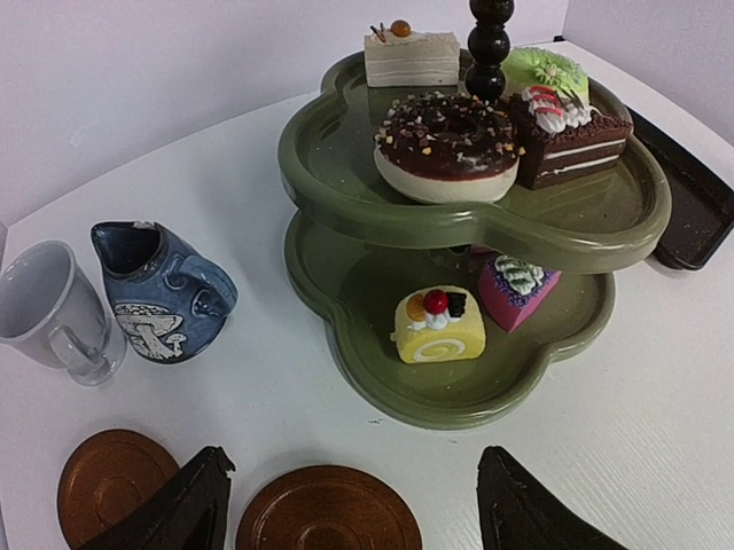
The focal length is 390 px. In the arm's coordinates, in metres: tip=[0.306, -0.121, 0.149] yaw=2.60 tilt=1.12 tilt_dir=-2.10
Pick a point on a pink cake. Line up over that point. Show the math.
Pink cake: at (513, 285)
Going straight down, the gripper lands at: (362, 508)
Gap right in the picture ≈ 0.107 m
Gap up in the picture ≈ 0.136 m
Picture right, in the arm's axes = (cos(yaw), sin(yaw)) = (cos(2.60), sin(2.60)) = (-0.857, 0.516)
Picture up, in the arm's axes = (-sin(yaw), cos(yaw)) = (-0.516, -0.857)
Move = gap right · picture right + gap up · picture up = 0.107 · (-0.857, 0.516) + 0.136 · (-0.516, -0.857) = (-0.162, -0.061) m
Target = tip + move = (0.306, -0.121) + (-0.162, -0.061) = (0.144, -0.182) m
Distance to move = √((-0.162)² + (-0.061)²) = 0.173 m
Lined up already (within 0.02 m)? 0.173 ≥ 0.02, so no
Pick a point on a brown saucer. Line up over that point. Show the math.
Brown saucer: at (317, 507)
Going straight down, the gripper lands at: (362, 508)
Gap right in the picture ≈ -0.027 m
Gap up in the picture ≈ 0.000 m
Picture right, in the arm's axes = (cos(yaw), sin(yaw)) = (cos(2.60), sin(2.60)) = (-0.857, 0.516)
Picture up, in the arm's axes = (-sin(yaw), cos(yaw)) = (-0.516, -0.857)
Move = gap right · picture right + gap up · picture up = -0.027 · (-0.857, 0.516) + 0.000 · (-0.516, -0.857) = (0.023, -0.014) m
Target = tip + move = (0.306, -0.121) + (0.023, -0.014) = (0.329, -0.135) m
Distance to move = √(0.023² + (-0.014)²) = 0.027 m
Lined up already (within 0.02 m)? 0.027 ≥ 0.02, so no
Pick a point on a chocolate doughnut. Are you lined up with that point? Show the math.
Chocolate doughnut: at (447, 149)
Going straight down, the gripper lands at: (362, 508)
Gap right in the picture ≈ 0.039 m
Gap up in the picture ≈ 0.115 m
Picture right, in the arm's axes = (cos(yaw), sin(yaw)) = (cos(2.60), sin(2.60)) = (-0.857, 0.516)
Picture up, in the arm's axes = (-sin(yaw), cos(yaw)) = (-0.516, -0.857)
Move = gap right · picture right + gap up · picture up = 0.039 · (-0.857, 0.516) + 0.115 · (-0.516, -0.857) = (-0.093, -0.078) m
Target = tip + move = (0.306, -0.121) + (-0.093, -0.078) = (0.213, -0.199) m
Distance to move = √((-0.093)² + (-0.078)²) = 0.121 m
Lined up (within 0.02 m)? 0.121 ≥ 0.02, so no
